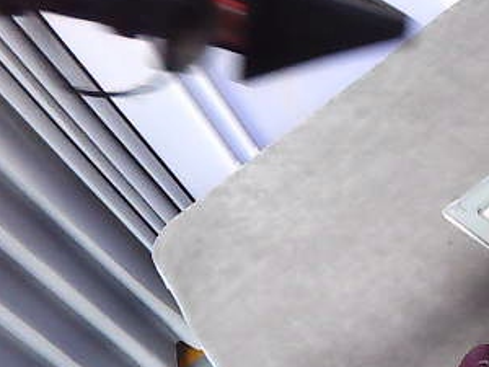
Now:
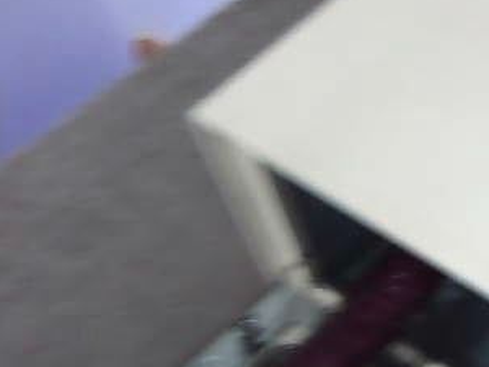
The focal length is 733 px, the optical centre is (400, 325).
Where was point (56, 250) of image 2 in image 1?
[406, 119]
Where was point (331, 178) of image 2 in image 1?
out of view
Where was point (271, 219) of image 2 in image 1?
out of view
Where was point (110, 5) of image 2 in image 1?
out of view
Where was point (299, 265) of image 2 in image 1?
out of view
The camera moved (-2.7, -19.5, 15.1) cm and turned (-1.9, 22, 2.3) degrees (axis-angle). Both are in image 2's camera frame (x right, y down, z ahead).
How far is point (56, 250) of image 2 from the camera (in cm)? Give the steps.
Same point in image 1: (406, 119)
Lens distortion: small
Without the rotation = (406, 119) rotated by (1.9, -22, -2.3) degrees = (99, 81)
Disparity in y = 81 − 250 = -169 px
Pixels from centre = 81 − 325 = -244 px
Depth = (focal length × move down − pixels from centre × move ahead) ÷ disparity = (733 × (-19.5) − (-244) × 15.1) ÷ (-169) = (-14293.5 − (-3684.4)) ÷ (-169) = -10609.1 ÷ (-169) = 62.8 cm
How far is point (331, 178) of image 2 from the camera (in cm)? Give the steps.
Same point in image 1: out of view, so can't triangulate
Depth by eye ≈ 35.8 cm
